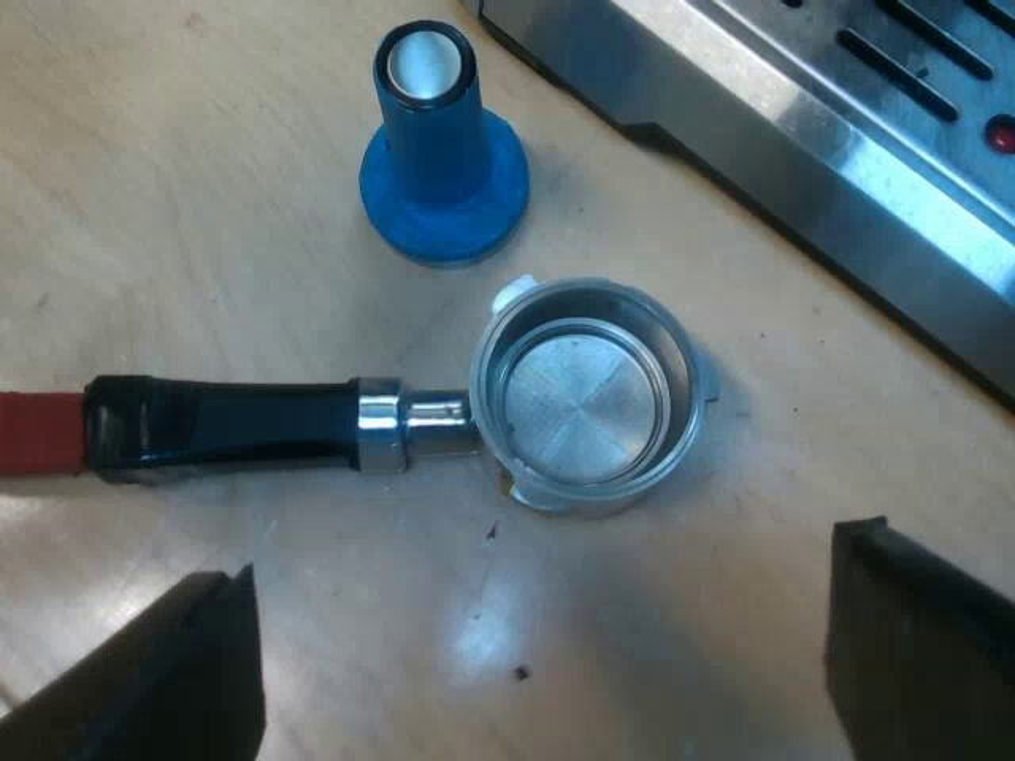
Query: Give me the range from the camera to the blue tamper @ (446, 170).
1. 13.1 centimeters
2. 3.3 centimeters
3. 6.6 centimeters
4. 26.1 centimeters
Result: 4. 26.1 centimeters
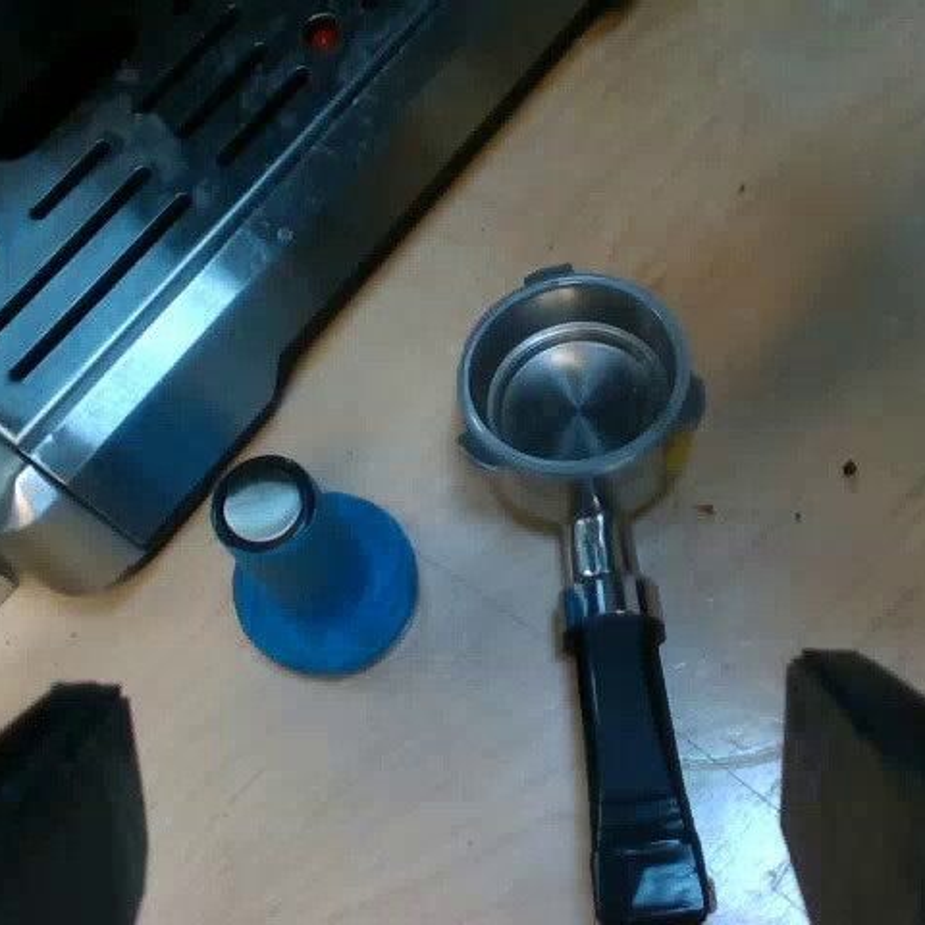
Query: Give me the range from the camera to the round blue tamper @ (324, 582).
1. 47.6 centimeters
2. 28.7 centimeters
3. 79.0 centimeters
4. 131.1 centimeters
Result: 2. 28.7 centimeters
